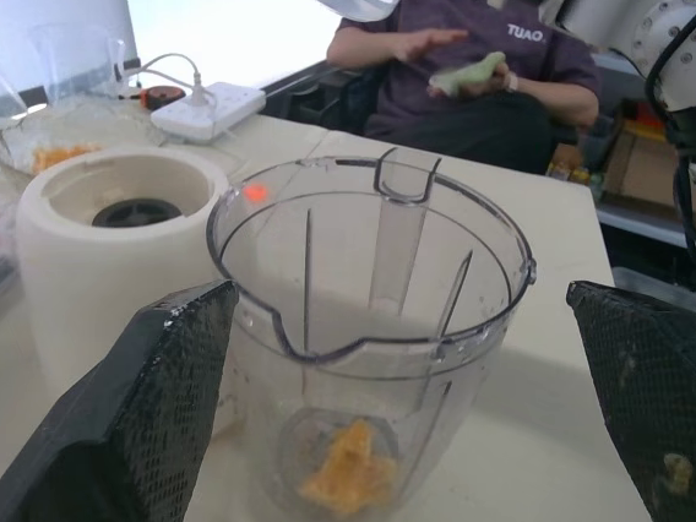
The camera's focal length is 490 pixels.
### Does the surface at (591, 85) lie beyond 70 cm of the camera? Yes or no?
Yes.

